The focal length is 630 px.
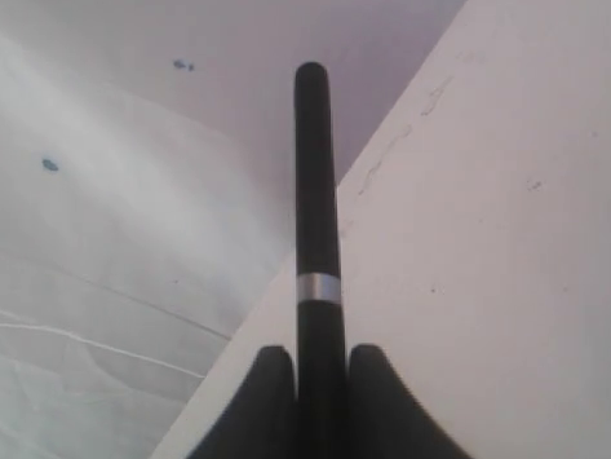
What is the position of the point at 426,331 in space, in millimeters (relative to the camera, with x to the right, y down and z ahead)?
(40, 34, 212)

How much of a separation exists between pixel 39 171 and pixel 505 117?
322mm

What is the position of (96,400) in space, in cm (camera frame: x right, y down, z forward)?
(-17.8, 14.5, 54.5)

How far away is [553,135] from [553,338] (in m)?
0.069

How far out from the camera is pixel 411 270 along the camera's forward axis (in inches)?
9.33

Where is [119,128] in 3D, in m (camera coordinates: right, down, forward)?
(-0.121, -0.066, 0.417)

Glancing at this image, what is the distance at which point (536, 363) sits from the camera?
164mm

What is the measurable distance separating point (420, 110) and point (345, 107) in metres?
0.130

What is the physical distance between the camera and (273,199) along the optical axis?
0.450 meters

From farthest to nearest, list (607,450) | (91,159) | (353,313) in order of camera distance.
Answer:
1. (91,159)
2. (353,313)
3. (607,450)

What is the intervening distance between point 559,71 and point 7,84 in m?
0.329

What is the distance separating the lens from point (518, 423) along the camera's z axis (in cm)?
16.1

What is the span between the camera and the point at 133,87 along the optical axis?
403 mm

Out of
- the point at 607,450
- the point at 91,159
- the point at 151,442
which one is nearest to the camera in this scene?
the point at 607,450

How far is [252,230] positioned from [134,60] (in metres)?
0.143

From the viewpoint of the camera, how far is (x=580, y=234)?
0.170 metres

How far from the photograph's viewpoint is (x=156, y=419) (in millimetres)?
561

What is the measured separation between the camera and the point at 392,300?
24.0 centimetres

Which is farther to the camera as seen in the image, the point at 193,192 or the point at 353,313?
the point at 193,192

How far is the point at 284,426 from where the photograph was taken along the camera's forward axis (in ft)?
0.307

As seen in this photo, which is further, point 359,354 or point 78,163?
point 78,163

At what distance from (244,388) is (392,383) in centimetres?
2.3

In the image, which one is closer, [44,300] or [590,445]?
[590,445]
